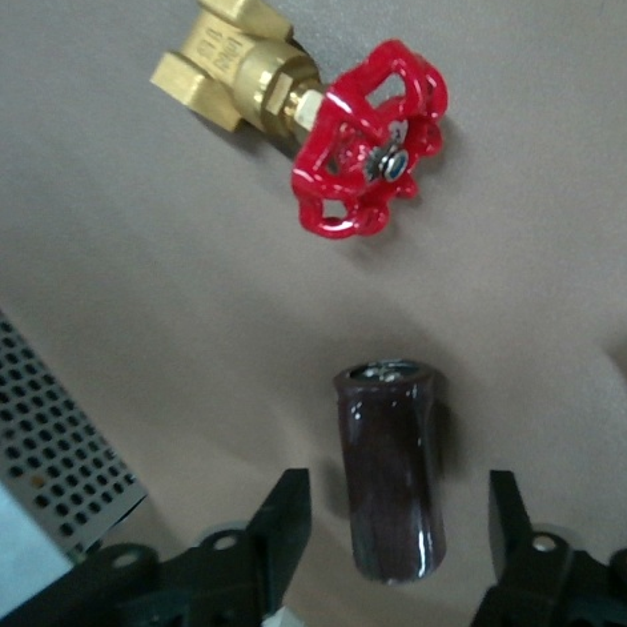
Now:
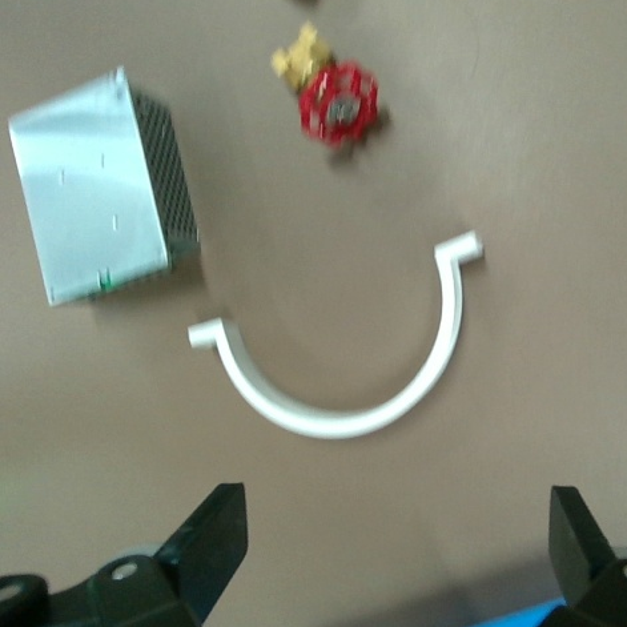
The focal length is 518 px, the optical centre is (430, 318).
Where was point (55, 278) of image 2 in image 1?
out of view
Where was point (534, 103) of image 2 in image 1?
out of view
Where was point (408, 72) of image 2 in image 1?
[463, 23]
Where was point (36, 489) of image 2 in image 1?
out of view
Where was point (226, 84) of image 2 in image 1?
[57, 154]
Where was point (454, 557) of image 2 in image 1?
out of view
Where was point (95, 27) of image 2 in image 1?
out of view
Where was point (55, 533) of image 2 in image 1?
out of view
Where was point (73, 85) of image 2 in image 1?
out of view
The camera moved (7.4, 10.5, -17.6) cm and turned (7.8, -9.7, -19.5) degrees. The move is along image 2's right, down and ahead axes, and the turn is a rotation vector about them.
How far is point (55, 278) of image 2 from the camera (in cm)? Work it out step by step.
Match in image 1: out of view, so can't triangulate
Depth ≈ 34.3 cm
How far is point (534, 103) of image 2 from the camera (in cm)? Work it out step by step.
Match in image 1: out of view, so can't triangulate
Depth ≈ 31.4 cm
